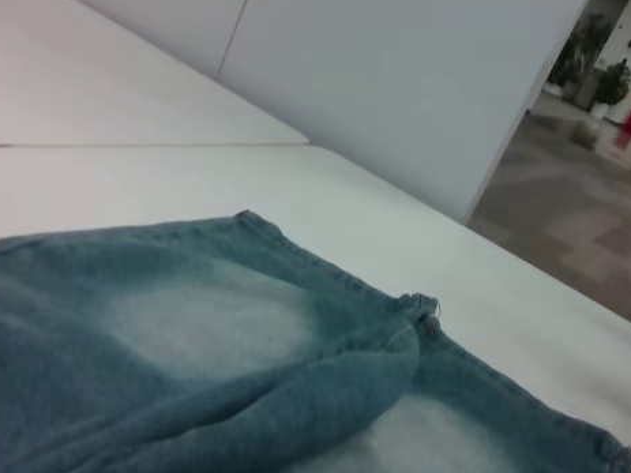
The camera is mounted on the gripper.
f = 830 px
In camera coordinates, the point at x=331, y=183 has a depth of 88.0 cm.
The distance from the camera to the point at x=228, y=77 is 111.9 cm.
In camera coordinates, the point at x=551, y=465 has a depth of 47.2 cm.
The point at x=440, y=123 and the point at x=300, y=120 sit about 19.2 cm from each other.
The distance separating the point at x=581, y=382 and the point at x=228, y=77 is roughly 66.9 cm.
The point at x=551, y=465 lies at a distance from the point at x=331, y=183 of about 46.3 cm.
In this image, the depth of the point at x=338, y=431 is roughly 37.8 cm.
